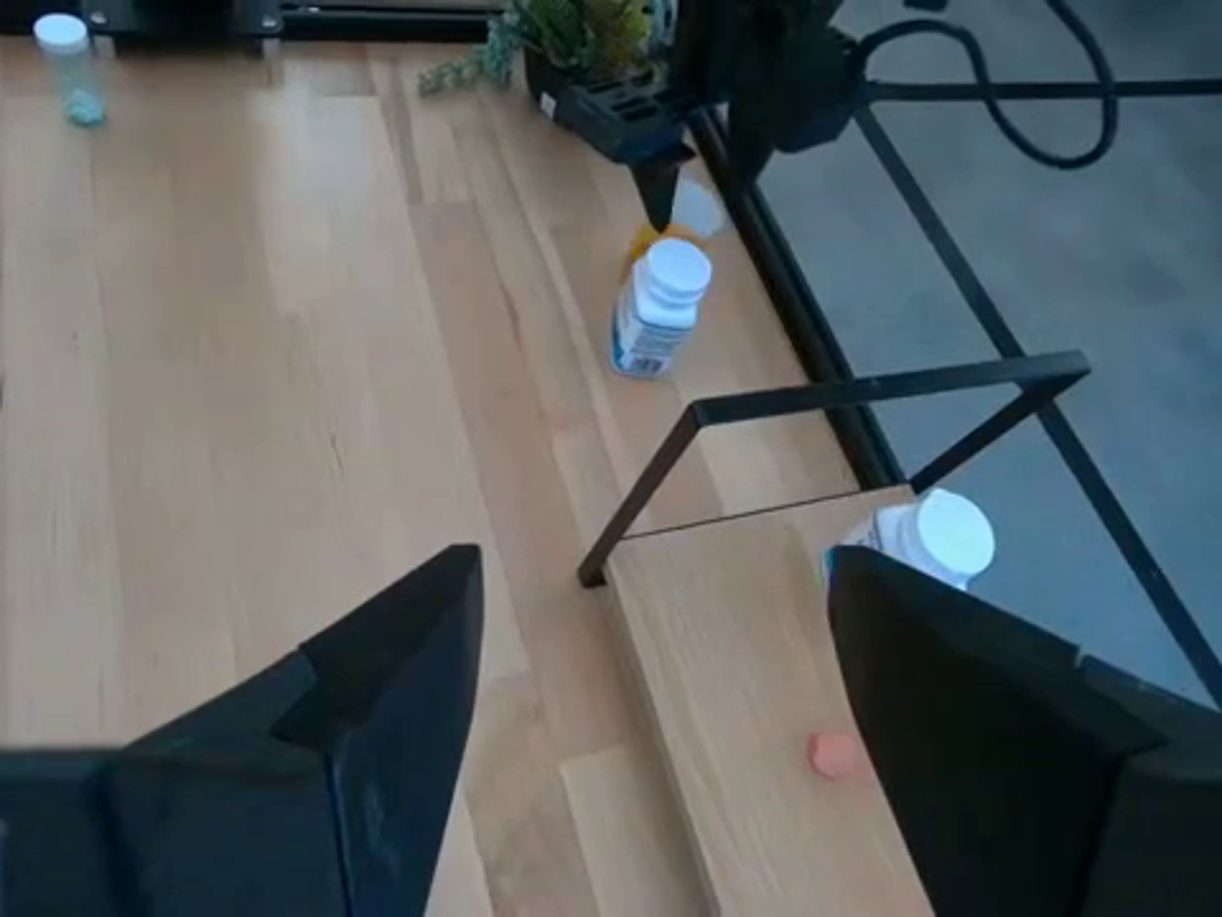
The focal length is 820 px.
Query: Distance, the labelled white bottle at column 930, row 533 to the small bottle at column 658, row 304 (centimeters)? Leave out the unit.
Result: 19.8
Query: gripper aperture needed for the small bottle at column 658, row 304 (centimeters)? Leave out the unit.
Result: 5.1
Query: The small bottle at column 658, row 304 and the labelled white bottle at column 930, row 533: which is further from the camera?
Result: small bottle
